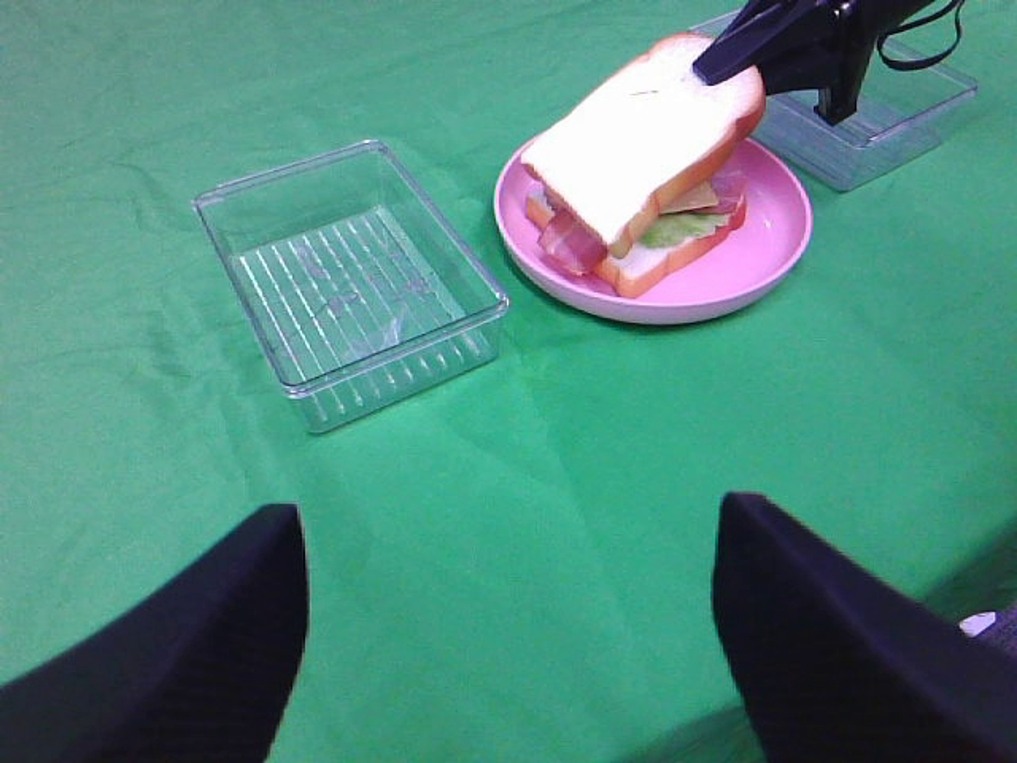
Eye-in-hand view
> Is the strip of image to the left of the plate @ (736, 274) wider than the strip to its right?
yes
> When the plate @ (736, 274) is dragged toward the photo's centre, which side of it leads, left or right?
left
